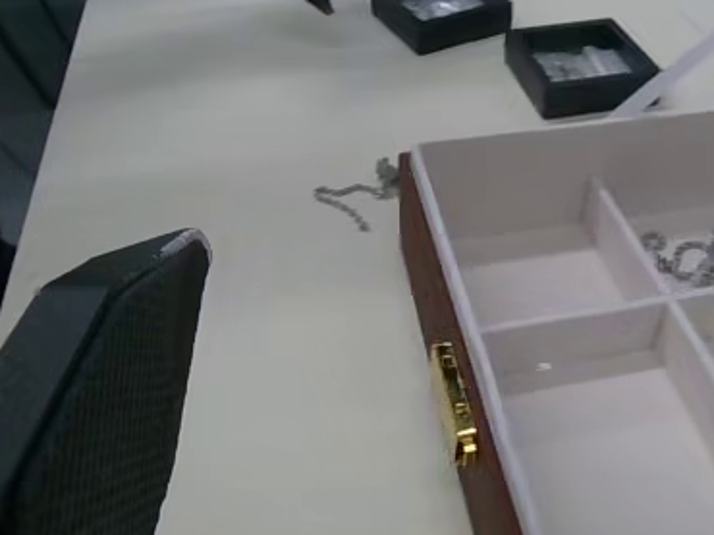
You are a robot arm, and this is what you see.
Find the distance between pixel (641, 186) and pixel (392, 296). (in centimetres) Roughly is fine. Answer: 12
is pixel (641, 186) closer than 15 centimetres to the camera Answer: no
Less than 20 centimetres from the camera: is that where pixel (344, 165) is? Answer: no
